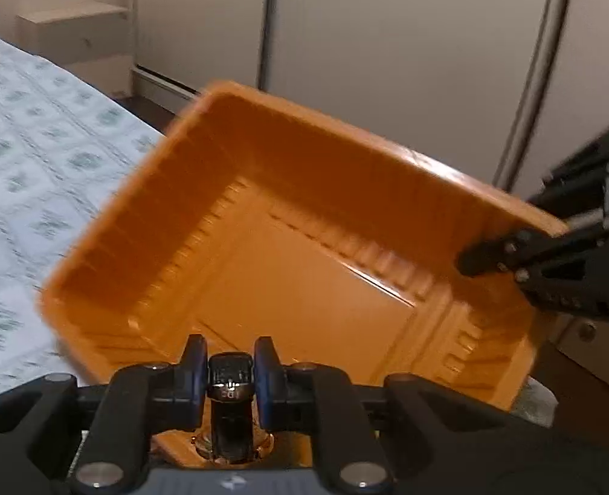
Which one is more distant from the lens: the point at <29, 437> or the point at <285, 89>?
A) the point at <285, 89> B) the point at <29, 437>
A

depth check: the point at <370, 345> beyond the point at <19, 451>?
A) No B) Yes
B

Ranking the point at <148, 2> and the point at <0, 93> by distance from the camera, which comes out farther?
A) the point at <148, 2> B) the point at <0, 93>
A

What is the depth value of the point at <246, 245>?
A) 33 cm B) 59 cm
A

I want to know how far the point at <370, 345> is from the point at <29, 437>.
A) 12 cm B) 24 cm
B

Calculate the distance from the point at <246, 245> to the point at <285, 89>.
A) 591 cm B) 1285 cm C) 125 cm D) 272 cm
C

